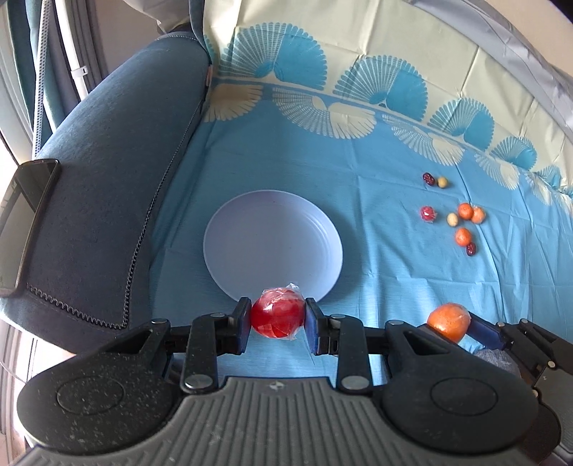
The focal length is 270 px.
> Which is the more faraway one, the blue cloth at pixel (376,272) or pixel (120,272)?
The blue cloth at pixel (376,272).
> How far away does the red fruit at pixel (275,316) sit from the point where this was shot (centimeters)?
13.4 centimeters.
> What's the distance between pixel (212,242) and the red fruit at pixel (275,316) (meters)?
0.244 meters.
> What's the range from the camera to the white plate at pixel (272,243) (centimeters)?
38.8 centimeters.
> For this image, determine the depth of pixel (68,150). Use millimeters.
233 millimeters.
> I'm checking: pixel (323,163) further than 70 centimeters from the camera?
No.
